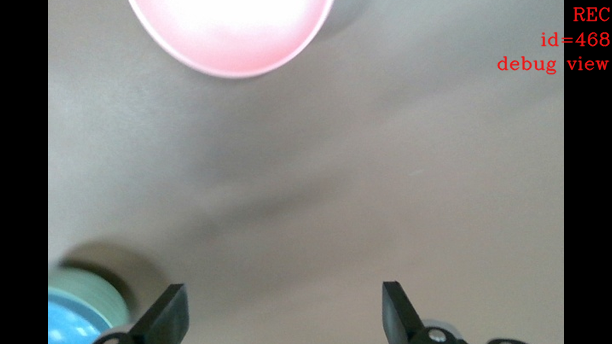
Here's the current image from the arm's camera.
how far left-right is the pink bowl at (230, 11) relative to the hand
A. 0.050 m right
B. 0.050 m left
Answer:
B. 0.050 m left
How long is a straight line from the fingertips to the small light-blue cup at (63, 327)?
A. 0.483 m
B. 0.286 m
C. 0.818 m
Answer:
B. 0.286 m
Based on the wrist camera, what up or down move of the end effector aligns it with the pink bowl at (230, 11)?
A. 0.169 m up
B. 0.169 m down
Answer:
A. 0.169 m up
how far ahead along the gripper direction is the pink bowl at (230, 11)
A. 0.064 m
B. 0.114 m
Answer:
B. 0.114 m
